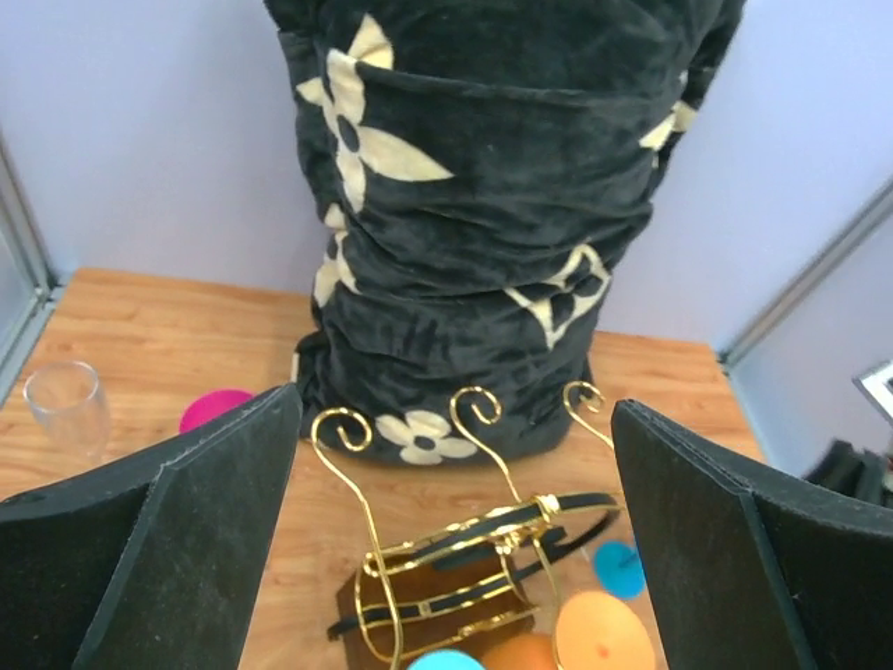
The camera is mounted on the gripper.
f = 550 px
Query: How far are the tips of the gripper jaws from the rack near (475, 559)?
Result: 14.6 inches.
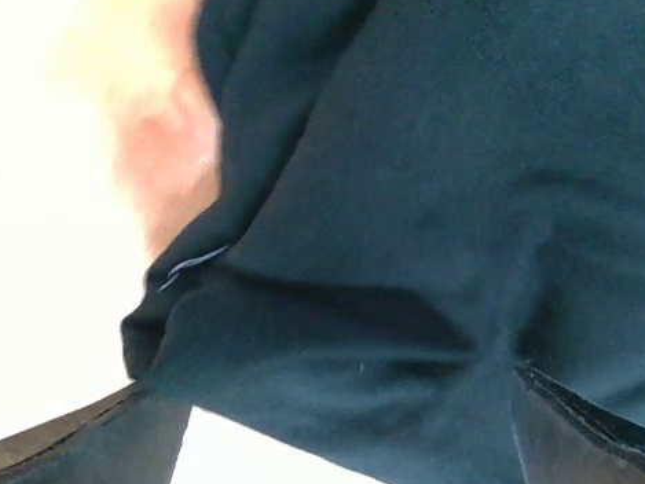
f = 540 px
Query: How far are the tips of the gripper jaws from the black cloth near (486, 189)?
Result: 2.5 inches.
